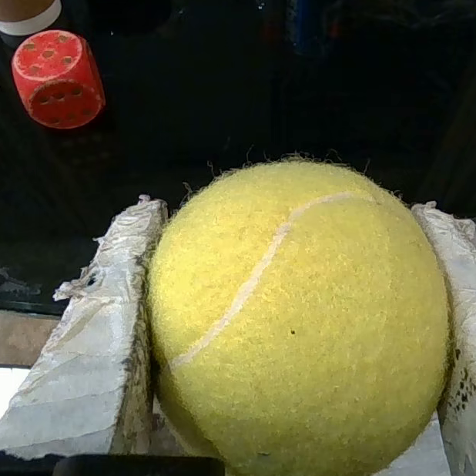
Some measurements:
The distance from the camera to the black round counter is 35 cm.
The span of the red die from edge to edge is 5 cm.
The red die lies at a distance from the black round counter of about 27 cm.
